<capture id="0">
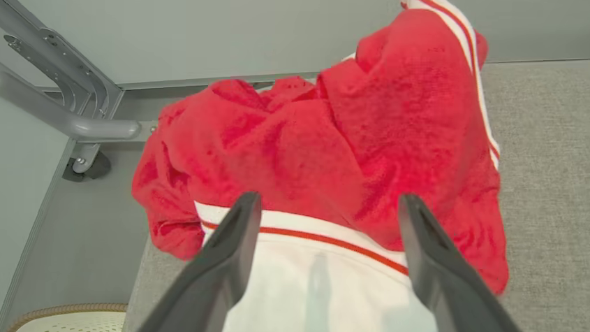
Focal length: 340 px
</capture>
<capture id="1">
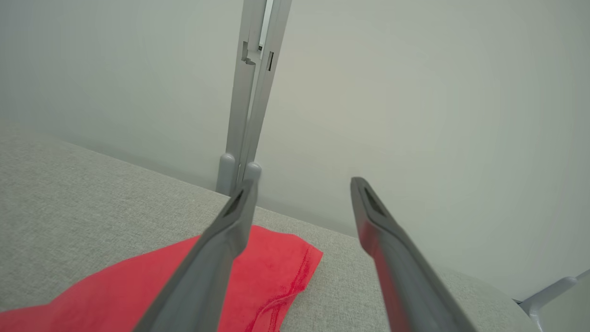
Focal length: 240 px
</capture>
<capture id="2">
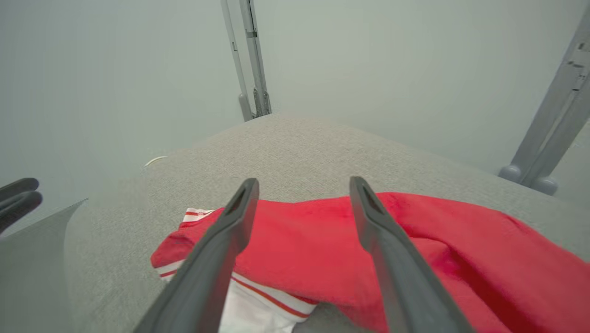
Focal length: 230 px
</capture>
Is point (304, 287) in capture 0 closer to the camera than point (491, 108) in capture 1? Yes
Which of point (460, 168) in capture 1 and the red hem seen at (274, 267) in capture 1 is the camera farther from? Point (460, 168) in capture 1
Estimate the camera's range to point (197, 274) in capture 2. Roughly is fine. Approximately 0.06 metres
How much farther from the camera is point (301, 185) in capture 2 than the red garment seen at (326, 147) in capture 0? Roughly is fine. 0.16 metres
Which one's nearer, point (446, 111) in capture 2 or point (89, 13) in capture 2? Point (446, 111) in capture 2
